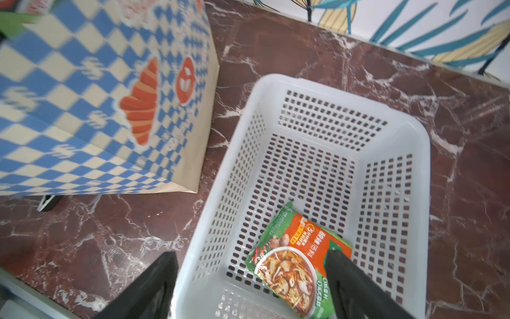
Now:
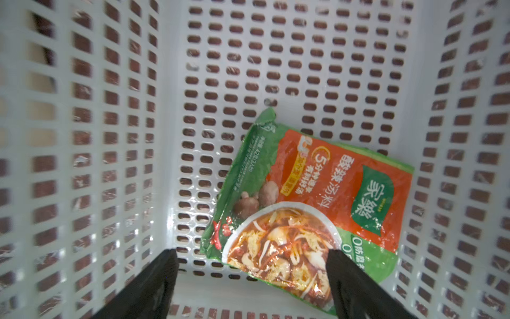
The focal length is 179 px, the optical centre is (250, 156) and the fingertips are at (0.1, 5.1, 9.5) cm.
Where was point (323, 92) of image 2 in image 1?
[314, 201]
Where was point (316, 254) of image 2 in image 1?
[303, 283]
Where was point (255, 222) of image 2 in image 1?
[275, 253]
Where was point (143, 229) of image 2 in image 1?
[220, 247]
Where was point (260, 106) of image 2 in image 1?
[286, 199]
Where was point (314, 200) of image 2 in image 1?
[305, 250]
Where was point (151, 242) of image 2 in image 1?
[222, 256]
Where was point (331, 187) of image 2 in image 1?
[314, 246]
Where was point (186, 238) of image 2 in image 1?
[238, 255]
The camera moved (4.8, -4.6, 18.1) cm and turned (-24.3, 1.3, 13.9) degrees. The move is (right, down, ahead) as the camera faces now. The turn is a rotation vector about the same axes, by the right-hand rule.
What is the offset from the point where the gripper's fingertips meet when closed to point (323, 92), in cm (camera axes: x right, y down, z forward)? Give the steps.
In image 1: (314, 201)
Lens distortion: small, but non-square pixels can throw off triangulation
Estimated depth ≈ 13.9 cm
Right of the camera ≈ 5.7 cm
Down from the camera ≈ -4.6 cm
From the fingertips = (right, down, depth) - fingertips = (5.7, -4.6, 13.9) - (0.1, 5.1, 9.5) = (5.6, -9.7, 4.4) cm
Would closing now pinch that exact spot? no
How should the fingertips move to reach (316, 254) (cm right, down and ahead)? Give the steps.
In image 1: (303, 283)
Lens distortion: small, but non-square pixels can throw off triangulation
Estimated depth ≈ 14.7 cm
Right of the camera ≈ 5.4 cm
Down from the camera ≈ 7.4 cm
From the fingertips = (right, down, depth) - fingertips = (5.4, 7.4, 14.7) - (0.1, 5.1, 9.5) = (5.3, 2.3, 5.2) cm
Would closing now pinch that exact spot? no
